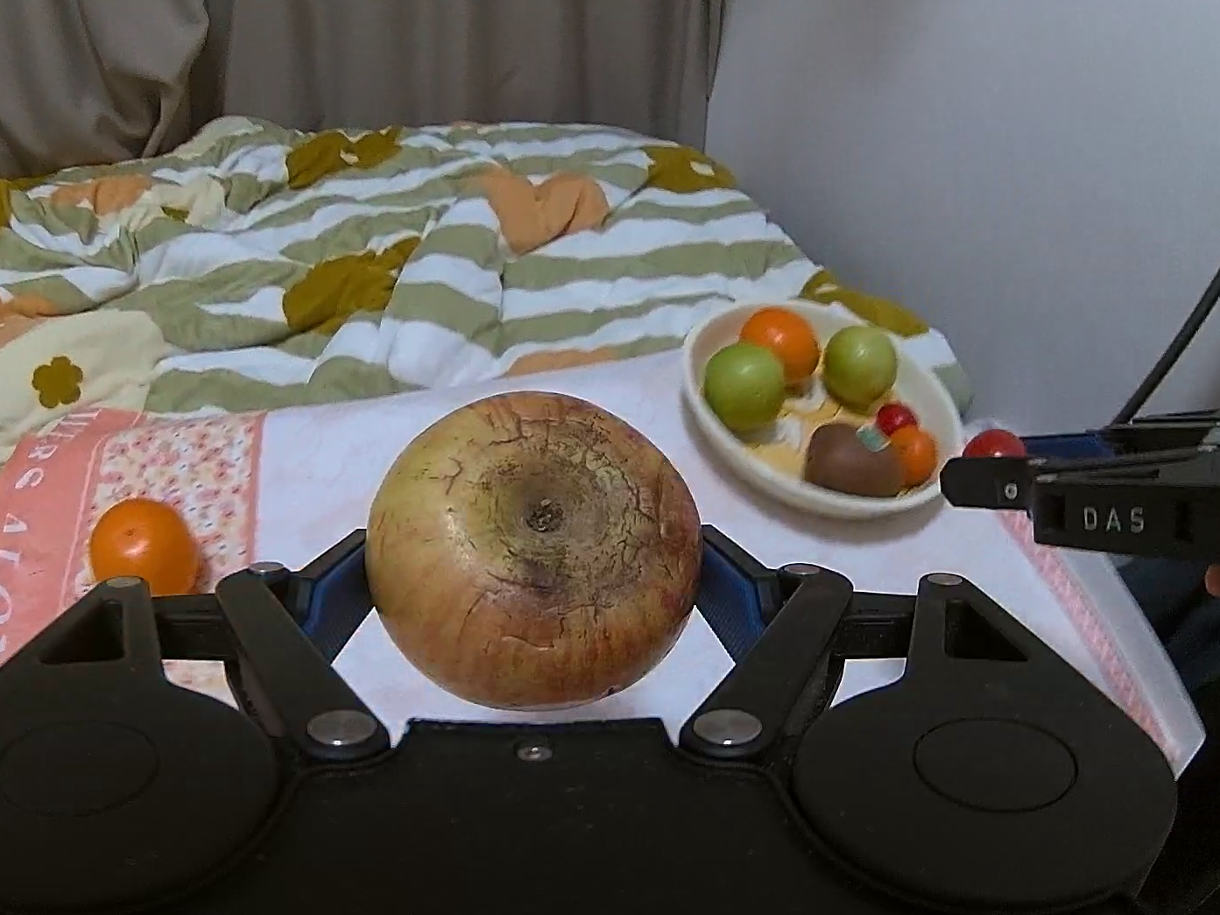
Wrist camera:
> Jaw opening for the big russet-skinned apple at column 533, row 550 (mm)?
Something like 67 mm.
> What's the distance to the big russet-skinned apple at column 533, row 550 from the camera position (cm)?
11.6 cm.
